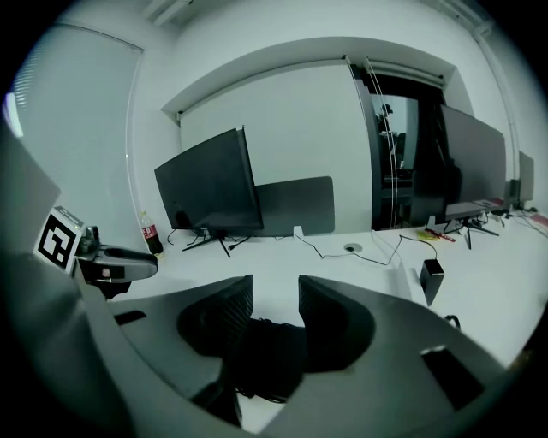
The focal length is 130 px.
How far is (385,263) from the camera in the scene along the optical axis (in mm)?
300

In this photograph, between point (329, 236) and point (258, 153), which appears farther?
point (258, 153)

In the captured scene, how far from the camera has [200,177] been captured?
48.0cm

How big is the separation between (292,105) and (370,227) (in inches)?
32.70

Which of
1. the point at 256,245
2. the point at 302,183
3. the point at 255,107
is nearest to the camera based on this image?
the point at 302,183

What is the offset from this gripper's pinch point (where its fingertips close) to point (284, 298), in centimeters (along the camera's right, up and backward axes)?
(2.8, -14.2, -17.2)

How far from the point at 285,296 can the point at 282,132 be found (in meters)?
0.755

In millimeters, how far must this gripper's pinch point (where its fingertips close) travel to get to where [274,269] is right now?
308

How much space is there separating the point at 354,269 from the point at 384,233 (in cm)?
28.5

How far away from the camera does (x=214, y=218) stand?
1.756 feet

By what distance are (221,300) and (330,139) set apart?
0.770 m

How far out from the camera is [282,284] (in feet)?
1.064

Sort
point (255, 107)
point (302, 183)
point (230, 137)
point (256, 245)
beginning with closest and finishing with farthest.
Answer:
1. point (230, 137)
2. point (302, 183)
3. point (256, 245)
4. point (255, 107)

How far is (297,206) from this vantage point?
0.532 meters

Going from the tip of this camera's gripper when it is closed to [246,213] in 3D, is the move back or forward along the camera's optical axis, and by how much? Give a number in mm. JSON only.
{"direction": "forward", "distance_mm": 371}

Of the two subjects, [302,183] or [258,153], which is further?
[258,153]

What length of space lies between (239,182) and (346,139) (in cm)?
58.9

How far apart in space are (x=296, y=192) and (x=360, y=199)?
405 millimetres

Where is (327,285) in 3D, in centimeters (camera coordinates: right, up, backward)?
(3.3, -4.5, -7.5)

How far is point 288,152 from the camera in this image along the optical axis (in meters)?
0.674

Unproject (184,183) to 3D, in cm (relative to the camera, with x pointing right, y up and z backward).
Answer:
(-42.3, 15.0, -52.1)

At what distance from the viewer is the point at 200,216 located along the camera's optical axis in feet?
1.832

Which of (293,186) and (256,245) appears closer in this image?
(293,186)

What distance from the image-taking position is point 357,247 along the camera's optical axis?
41.4cm

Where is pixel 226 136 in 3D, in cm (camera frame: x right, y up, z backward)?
(-16.9, 27.2, -38.9)

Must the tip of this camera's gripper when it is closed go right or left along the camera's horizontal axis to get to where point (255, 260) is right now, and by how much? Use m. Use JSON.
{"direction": "left", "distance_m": 0.067}

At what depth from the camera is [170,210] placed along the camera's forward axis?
632 mm
